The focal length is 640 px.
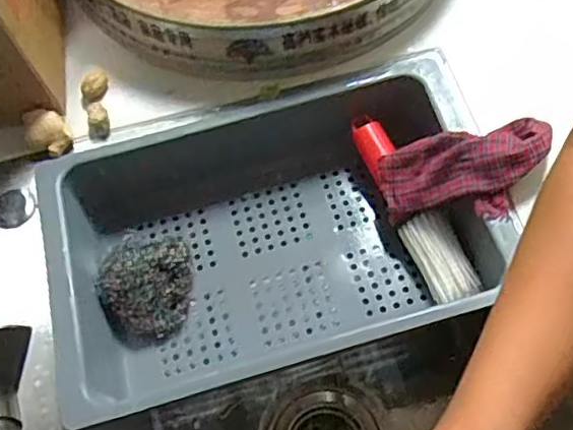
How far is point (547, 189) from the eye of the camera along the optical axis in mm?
380

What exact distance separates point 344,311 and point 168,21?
0.309m

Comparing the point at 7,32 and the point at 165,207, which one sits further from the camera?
the point at 165,207

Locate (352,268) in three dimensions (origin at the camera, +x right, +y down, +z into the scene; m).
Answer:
(0.063, 0.052, 0.614)

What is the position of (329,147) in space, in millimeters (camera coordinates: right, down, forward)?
(46, -71, 677)

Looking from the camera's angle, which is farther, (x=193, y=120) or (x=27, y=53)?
(x=193, y=120)

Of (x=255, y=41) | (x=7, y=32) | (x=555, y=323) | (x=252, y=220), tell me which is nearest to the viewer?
(x=555, y=323)

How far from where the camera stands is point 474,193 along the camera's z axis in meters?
0.539

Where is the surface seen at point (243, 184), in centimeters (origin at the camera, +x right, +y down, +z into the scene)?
(-4.5, -3.2, 67.7)

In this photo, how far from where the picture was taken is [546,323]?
0.329m

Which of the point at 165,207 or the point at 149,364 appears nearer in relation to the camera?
the point at 149,364

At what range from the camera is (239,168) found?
659 millimetres

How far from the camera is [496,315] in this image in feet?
1.142

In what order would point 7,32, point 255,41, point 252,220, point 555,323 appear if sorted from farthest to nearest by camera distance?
point 252,220, point 255,41, point 7,32, point 555,323

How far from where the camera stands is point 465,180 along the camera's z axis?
21.33 inches

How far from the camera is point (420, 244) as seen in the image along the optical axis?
0.580m

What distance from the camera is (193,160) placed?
63.5cm

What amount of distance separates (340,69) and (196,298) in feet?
0.863

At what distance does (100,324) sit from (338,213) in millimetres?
252

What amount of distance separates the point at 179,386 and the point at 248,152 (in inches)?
9.97

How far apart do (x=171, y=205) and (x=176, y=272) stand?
105 millimetres

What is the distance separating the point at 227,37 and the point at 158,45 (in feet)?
0.248

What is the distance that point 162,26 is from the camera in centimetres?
58.6
